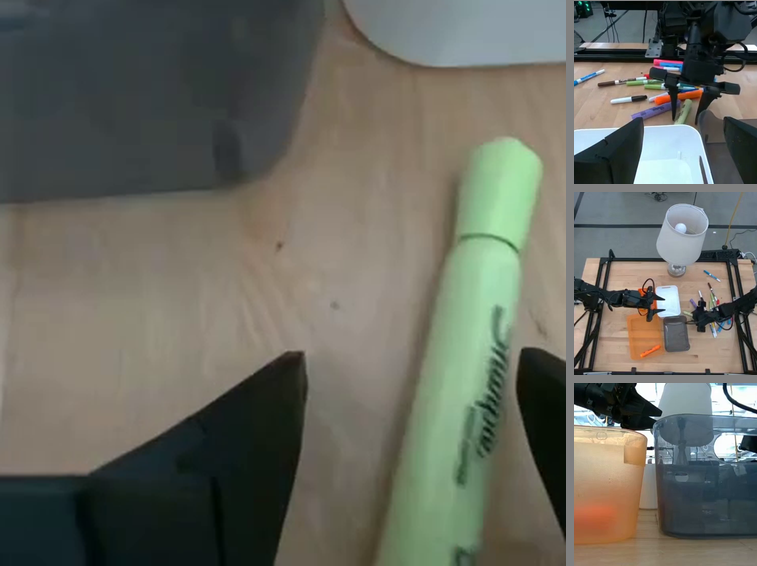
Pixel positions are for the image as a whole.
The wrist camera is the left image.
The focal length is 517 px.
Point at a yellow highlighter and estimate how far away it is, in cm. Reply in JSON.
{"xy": [466, 375], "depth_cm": 10.5}
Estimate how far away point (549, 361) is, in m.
0.098
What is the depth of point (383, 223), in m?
0.127
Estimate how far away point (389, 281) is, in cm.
12.2
